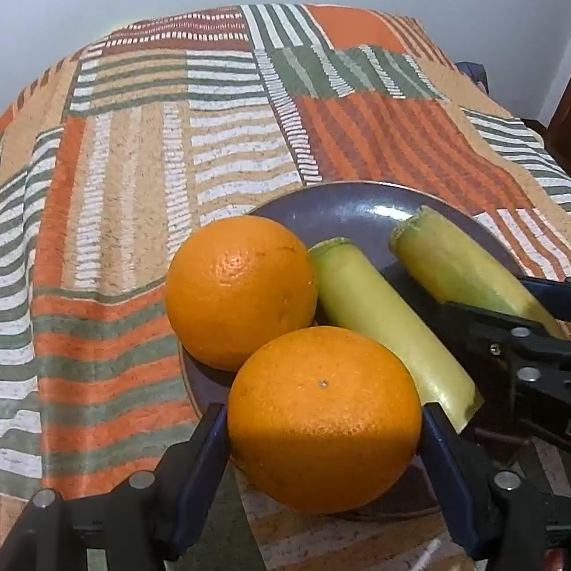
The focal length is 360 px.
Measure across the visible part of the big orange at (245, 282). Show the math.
Actual size: about 6.3 cm
Edges: (172, 327), (304, 246)
Size in pixels = sqrt((304 - 172)^2 + (327 - 246)^2) = 155 px
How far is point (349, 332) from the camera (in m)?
0.12
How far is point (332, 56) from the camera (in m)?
0.34
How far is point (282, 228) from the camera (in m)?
0.15
